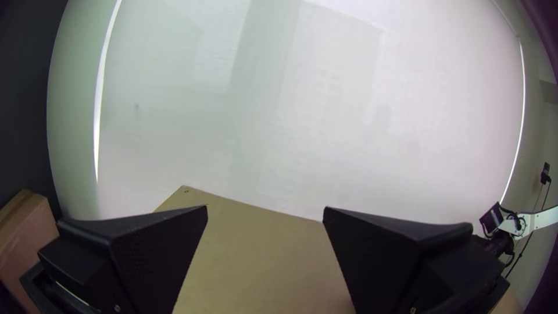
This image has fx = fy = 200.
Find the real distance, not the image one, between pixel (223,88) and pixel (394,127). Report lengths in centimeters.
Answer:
~44.4 centimetres
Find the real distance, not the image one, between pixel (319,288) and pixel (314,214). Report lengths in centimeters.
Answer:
~24.6 centimetres
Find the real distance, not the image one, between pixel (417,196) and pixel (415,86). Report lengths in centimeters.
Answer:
~32.9 centimetres
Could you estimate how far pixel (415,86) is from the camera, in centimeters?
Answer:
~40.4 centimetres
